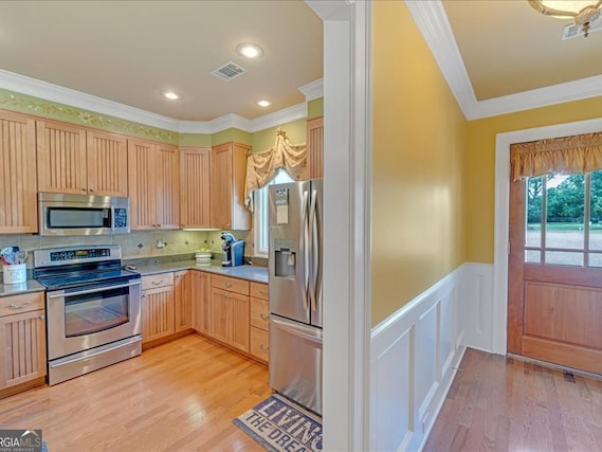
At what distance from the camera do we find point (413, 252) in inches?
63.9

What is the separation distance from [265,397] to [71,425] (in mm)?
1335

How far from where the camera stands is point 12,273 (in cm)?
264

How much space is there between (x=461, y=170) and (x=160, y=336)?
12.3 ft

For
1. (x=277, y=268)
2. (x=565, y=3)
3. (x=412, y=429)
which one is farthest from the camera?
(x=277, y=268)

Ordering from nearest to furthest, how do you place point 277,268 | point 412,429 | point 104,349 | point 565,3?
point 565,3
point 412,429
point 277,268
point 104,349

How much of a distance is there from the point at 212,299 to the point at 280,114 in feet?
7.36

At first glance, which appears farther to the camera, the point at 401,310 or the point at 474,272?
the point at 474,272

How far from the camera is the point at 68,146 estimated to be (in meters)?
2.91

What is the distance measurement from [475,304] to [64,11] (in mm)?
4207

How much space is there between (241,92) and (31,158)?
1.98m

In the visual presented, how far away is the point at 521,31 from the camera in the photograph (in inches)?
72.2

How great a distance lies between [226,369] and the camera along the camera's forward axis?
9.12 feet

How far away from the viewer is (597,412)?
2053 millimetres

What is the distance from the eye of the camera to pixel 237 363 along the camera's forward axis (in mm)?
2911

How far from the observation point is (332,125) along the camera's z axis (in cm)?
113

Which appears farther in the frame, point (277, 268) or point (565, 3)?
point (277, 268)

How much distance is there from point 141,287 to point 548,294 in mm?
4160

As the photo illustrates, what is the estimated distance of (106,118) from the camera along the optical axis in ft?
10.4

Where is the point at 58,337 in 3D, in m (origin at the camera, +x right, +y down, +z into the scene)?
(-2.09, 0.96, 2.58)

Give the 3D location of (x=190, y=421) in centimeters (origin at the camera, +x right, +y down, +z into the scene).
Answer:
(-77, 139, 207)

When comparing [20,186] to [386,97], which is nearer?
[386,97]

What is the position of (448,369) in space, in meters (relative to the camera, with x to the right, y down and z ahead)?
(1.27, 1.23, 2.40)
